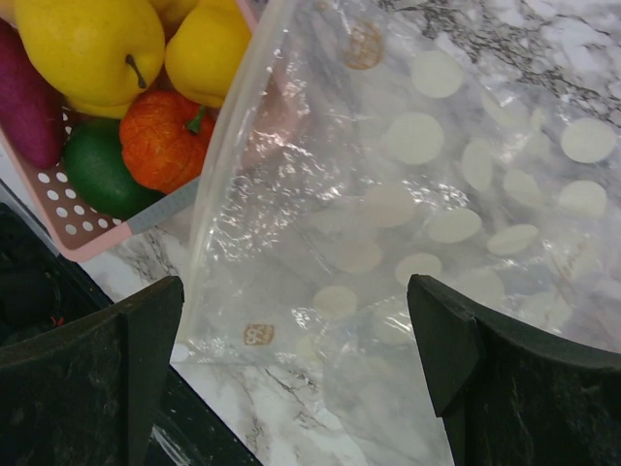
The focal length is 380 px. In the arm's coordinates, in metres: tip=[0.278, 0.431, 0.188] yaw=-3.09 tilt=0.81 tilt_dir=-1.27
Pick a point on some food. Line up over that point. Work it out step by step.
Food: pixel (31, 107)
Going straight down, the gripper lands at: (351, 235)
Offset right in the picture ≈ -0.213 m
Offset up in the picture ≈ 0.096 m
Picture right, in the arm's axes = (cos(yaw), sin(yaw)) = (cos(-3.09), sin(-3.09)) = (-0.999, -0.052)
Picture up, in the arm's axes = (-sin(yaw), cos(yaw)) = (0.052, -0.999)
Move = offset right × picture right + offset up × picture up = -0.213 × (-0.999, -0.052) + 0.096 × (0.052, -0.999) = (0.218, -0.085) m
Target = tip + move = (0.278, 0.431) + (0.218, -0.085) = (0.496, 0.346) m
Length of the move = √(0.218² + (-0.085)²) = 0.234 m
Lined up before moving (within 0.02 m)? 0.234 ≥ 0.02, so no
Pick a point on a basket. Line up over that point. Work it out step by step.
Basket: pixel (82, 232)
Going straight down, the gripper lands at: (351, 235)
Offset right in the picture ≈ -0.206 m
Offset up in the picture ≈ 0.005 m
Picture right, in the arm's axes = (cos(yaw), sin(yaw)) = (cos(-3.09), sin(-3.09)) = (-0.999, -0.052)
Picture up, in the arm's axes = (-sin(yaw), cos(yaw)) = (0.052, -0.999)
Move = offset right × picture right + offset up × picture up = -0.206 × (-0.999, -0.052) + 0.005 × (0.052, -0.999) = (0.206, 0.006) m
Target = tip + move = (0.278, 0.431) + (0.206, 0.006) = (0.484, 0.437) m
Length of the move = √(0.206² + 0.006²) = 0.206 m
Lined up before moving (within 0.02 m)? 0.206 ≥ 0.02, so no
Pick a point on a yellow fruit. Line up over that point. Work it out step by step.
Yellow fruit: pixel (98, 50)
Going straight down, the gripper lands at: (351, 235)
Offset right in the picture ≈ -0.128 m
Offset up in the picture ≈ 0.116 m
Picture right, in the arm's axes = (cos(yaw), sin(yaw)) = (cos(-3.09), sin(-3.09)) = (-0.999, -0.052)
Picture up, in the arm's axes = (-sin(yaw), cos(yaw)) = (0.052, -0.999)
Move = offset right × picture right + offset up × picture up = -0.128 × (-0.999, -0.052) + 0.116 × (0.052, -0.999) = (0.134, -0.109) m
Target = tip + move = (0.278, 0.431) + (0.134, -0.109) = (0.412, 0.322) m
Length of the move = √(0.134² + (-0.109)²) = 0.173 m
Lined up before moving (within 0.02 m)? 0.173 ≥ 0.02, so no
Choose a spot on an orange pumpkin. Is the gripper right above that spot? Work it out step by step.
Orange pumpkin: pixel (167, 130)
Going straight down, the gripper lands at: (351, 235)
Offset right in the picture ≈ -0.117 m
Offset up in the picture ≈ 0.078 m
Picture right, in the arm's axes = (cos(yaw), sin(yaw)) = (cos(-3.09), sin(-3.09)) = (-0.999, -0.052)
Picture up, in the arm's axes = (-sin(yaw), cos(yaw)) = (0.052, -0.999)
Move = offset right × picture right + offset up × picture up = -0.117 × (-0.999, -0.052) + 0.078 × (0.052, -0.999) = (0.121, -0.072) m
Target = tip + move = (0.278, 0.431) + (0.121, -0.072) = (0.399, 0.359) m
Length of the move = √(0.121² + (-0.072)²) = 0.141 m
Lined up (within 0.02 m)? 0.141 ≥ 0.02, so no
